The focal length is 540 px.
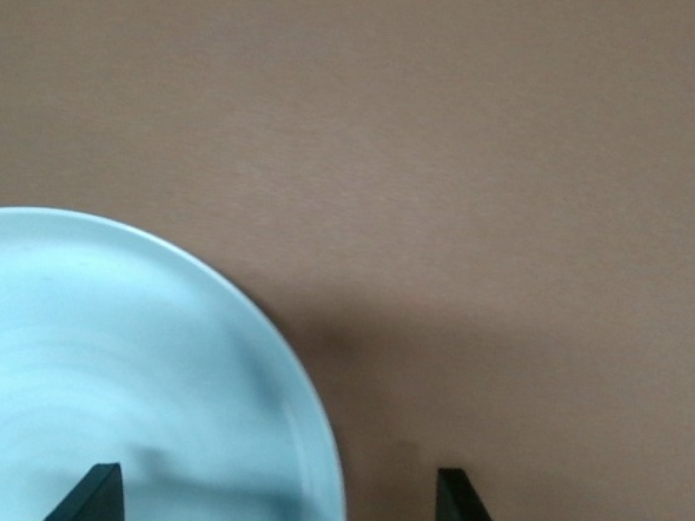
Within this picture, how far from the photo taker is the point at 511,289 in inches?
6.89

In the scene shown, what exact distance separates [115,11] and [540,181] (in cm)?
14.6

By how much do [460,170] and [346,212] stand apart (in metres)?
0.04

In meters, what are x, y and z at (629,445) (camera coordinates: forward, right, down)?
(0.176, 0.092, 0.061)

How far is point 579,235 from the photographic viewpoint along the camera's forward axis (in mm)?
177

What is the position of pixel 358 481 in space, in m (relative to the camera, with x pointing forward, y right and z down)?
(0.171, 0.004, 0.072)

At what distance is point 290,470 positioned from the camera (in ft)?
0.55

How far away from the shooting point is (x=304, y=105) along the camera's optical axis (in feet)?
0.56

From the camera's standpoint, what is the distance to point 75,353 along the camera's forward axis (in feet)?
0.54

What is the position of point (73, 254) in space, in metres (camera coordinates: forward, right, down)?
(0.166, -0.087, -0.002)

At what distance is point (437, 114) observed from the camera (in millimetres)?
175

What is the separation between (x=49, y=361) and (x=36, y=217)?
4.6cm

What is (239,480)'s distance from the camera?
0.17 meters

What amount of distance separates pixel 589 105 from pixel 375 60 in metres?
0.07

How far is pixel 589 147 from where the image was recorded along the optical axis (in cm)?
17.7

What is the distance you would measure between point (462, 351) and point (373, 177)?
0.206 ft

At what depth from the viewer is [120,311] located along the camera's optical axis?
0.547 feet

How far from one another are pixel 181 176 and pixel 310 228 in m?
0.04
